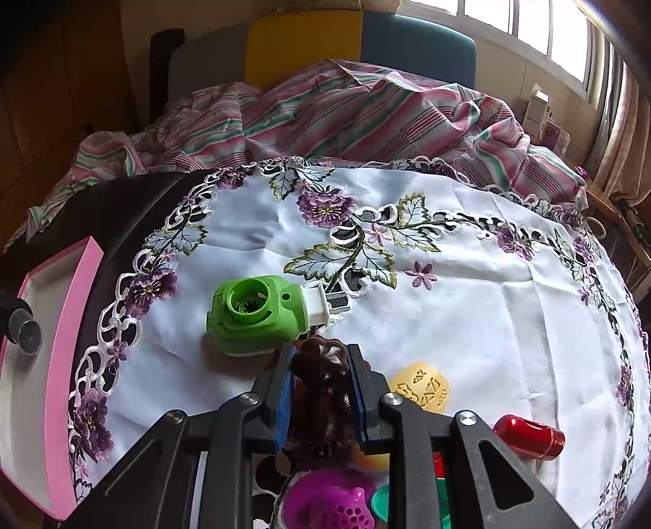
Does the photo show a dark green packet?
No.

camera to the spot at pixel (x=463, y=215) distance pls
Somewhere near 258 mm.

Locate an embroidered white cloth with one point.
(x=468, y=309)

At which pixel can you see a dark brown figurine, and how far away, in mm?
(x=325, y=382), 104 mm

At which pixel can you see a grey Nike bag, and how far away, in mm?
I can't tell, because I don't see any grey Nike bag.

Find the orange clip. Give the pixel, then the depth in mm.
I don't see an orange clip.

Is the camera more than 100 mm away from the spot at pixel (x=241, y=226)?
Yes.

